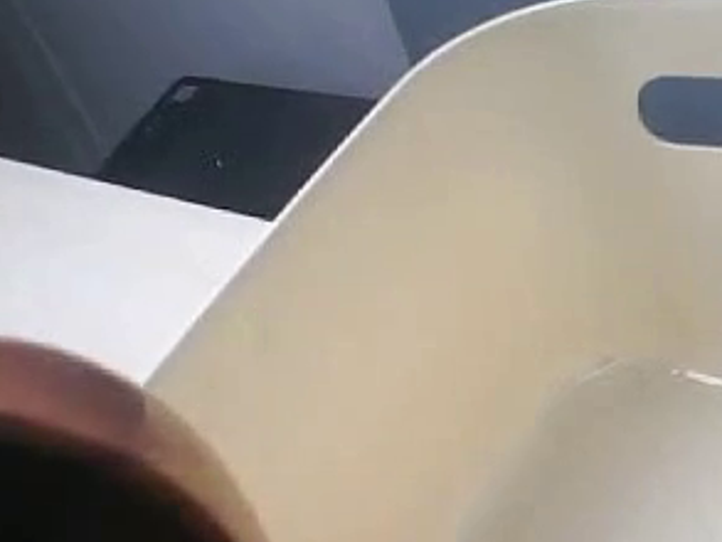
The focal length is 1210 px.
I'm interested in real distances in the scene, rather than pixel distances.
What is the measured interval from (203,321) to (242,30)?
86.1cm

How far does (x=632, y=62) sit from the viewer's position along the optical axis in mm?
380

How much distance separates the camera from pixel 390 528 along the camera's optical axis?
39.2cm

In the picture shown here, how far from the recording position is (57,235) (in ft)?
2.164

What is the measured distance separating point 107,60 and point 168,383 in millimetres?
1117

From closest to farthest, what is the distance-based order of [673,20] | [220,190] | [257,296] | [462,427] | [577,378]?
[257,296] < [673,20] < [462,427] < [577,378] < [220,190]

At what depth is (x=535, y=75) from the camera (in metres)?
0.392

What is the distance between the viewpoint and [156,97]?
1340mm

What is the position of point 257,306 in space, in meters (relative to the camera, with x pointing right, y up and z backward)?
(-0.029, -0.010, -0.335)

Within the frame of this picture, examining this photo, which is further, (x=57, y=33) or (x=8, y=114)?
(x=8, y=114)

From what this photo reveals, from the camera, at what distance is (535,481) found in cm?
42.5

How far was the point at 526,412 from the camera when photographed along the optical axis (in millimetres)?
439

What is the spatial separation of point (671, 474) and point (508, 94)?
5.39 inches

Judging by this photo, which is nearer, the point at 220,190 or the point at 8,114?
the point at 220,190

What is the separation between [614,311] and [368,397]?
111mm

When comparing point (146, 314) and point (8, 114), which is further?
point (8, 114)

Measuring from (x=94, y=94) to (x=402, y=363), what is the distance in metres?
1.140

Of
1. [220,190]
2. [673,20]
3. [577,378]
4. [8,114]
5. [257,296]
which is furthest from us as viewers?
[8,114]

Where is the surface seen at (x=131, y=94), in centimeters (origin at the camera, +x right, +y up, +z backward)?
(-26.2, 20.1, -138.8)

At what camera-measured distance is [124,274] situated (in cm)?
61.0

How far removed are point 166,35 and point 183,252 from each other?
687 mm

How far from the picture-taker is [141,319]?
22.70 inches

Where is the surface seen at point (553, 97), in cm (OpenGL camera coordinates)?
(6.1, 5.5, -39.6)
